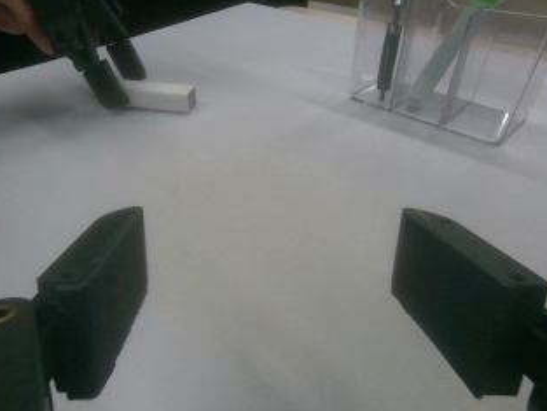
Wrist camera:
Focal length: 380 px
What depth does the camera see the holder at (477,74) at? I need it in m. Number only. 0.267
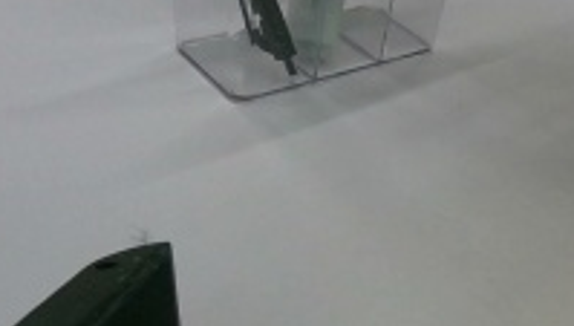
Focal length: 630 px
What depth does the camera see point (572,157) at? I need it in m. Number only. 0.277
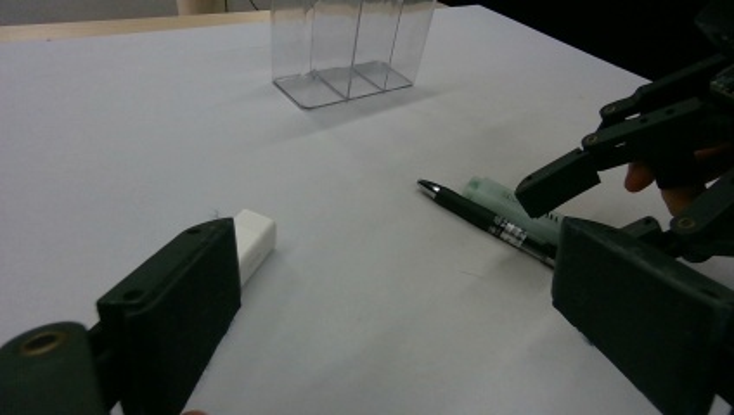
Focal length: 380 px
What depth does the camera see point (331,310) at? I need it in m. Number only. 0.177
